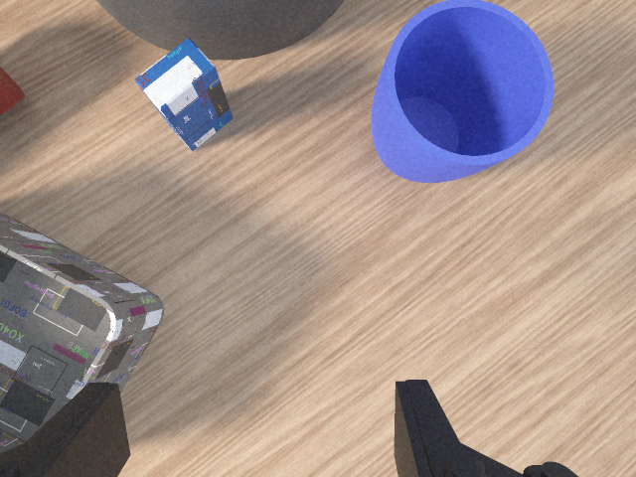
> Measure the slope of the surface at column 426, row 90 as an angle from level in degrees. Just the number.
74
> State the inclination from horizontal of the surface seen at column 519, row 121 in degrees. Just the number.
88
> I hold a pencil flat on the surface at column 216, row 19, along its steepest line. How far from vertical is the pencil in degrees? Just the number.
7
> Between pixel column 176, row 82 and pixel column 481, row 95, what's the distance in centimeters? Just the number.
15.9
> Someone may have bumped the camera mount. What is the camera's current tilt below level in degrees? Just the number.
84
